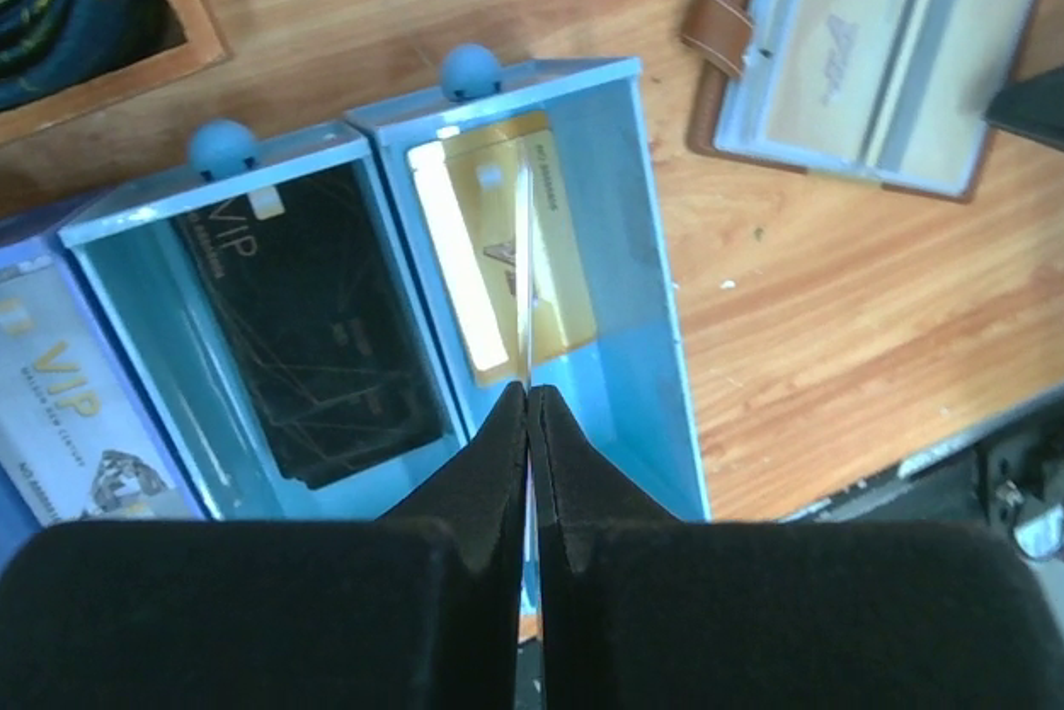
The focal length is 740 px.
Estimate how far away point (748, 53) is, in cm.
27.5
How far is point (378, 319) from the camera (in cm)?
25.8
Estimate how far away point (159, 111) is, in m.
0.232
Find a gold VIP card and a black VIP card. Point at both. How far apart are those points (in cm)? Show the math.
Gold VIP card: at (467, 166), depth: about 26.4 cm
Black VIP card: at (286, 249), depth: about 24.1 cm
Offset across the image: about 6.5 cm
Depth offset = 26.4 - 24.1 = 2.3 cm
Straight-line distance = sqrt(offset across the image^2 + depth offset^2) = sqrt(6.5^2 + 2.3^2) = 6.9 cm
